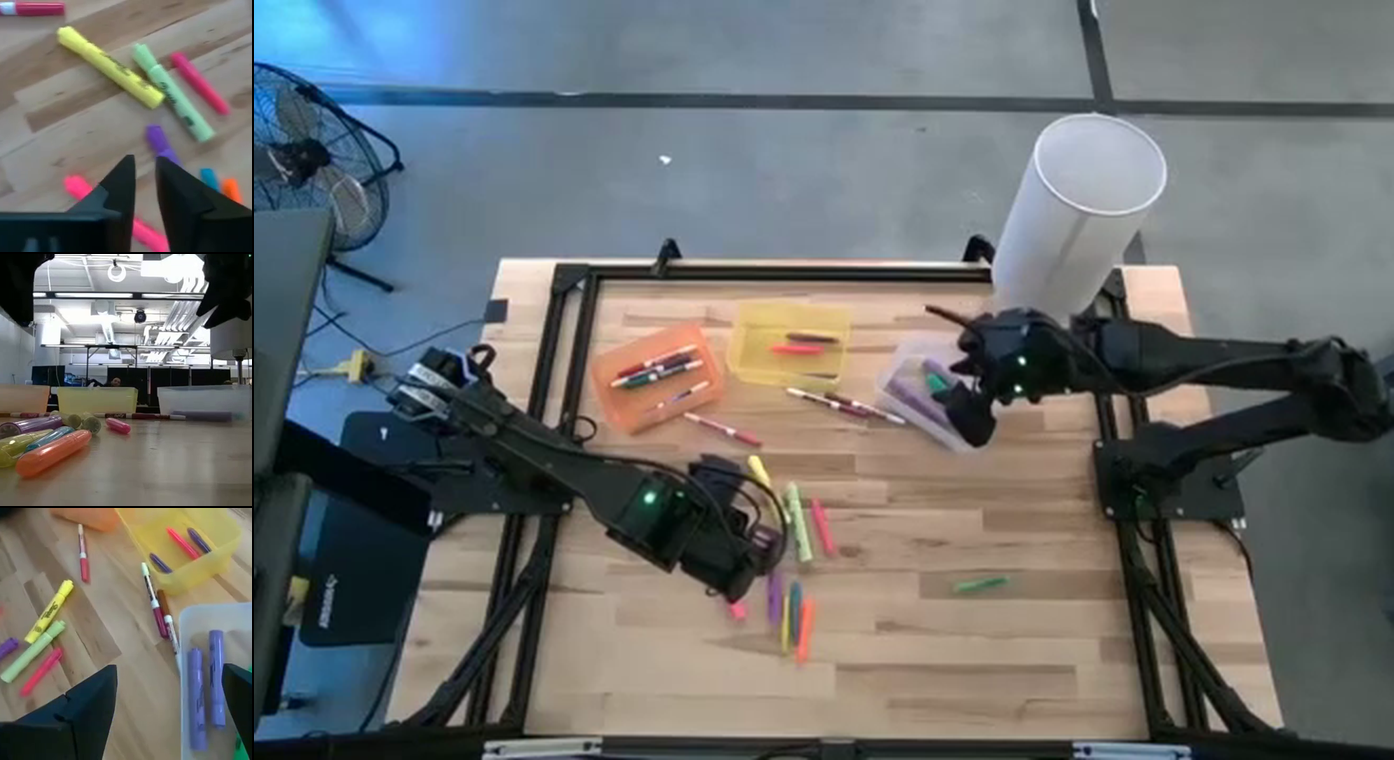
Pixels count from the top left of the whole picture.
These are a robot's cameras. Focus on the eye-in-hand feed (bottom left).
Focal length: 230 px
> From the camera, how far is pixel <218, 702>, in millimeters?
254
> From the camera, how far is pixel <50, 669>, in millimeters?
355
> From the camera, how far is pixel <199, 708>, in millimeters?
256
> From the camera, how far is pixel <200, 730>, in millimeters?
248
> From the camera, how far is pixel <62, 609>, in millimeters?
392
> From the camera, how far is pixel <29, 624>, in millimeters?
400
